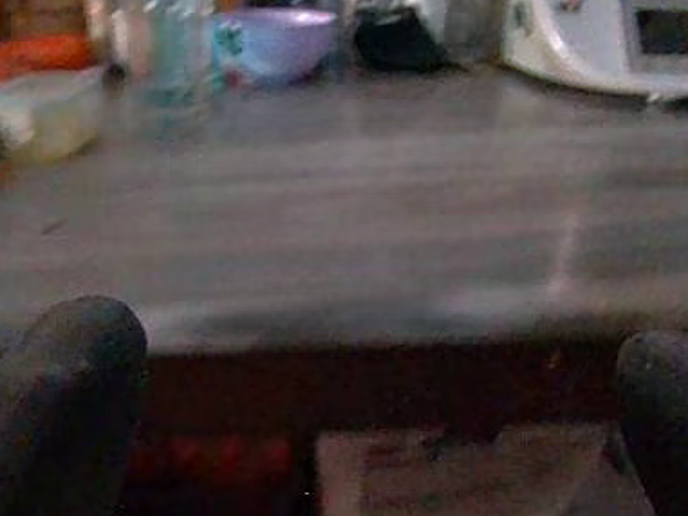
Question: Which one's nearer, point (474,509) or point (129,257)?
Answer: point (129,257)

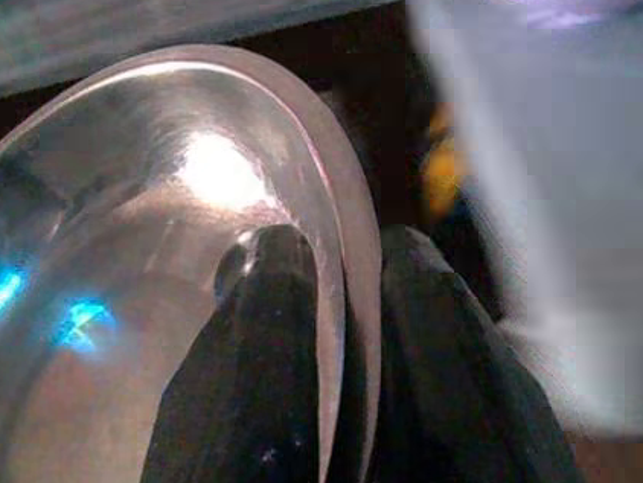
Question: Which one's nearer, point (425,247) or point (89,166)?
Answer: point (425,247)

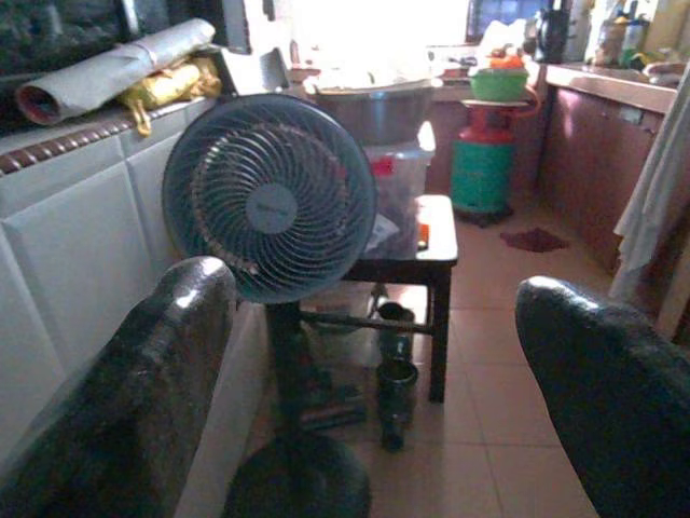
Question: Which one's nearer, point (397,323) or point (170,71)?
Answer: point (170,71)

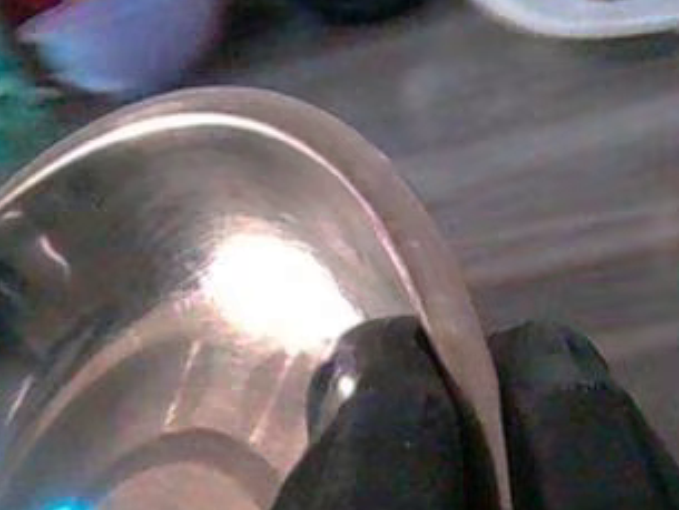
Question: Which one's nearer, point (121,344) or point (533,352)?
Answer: point (533,352)

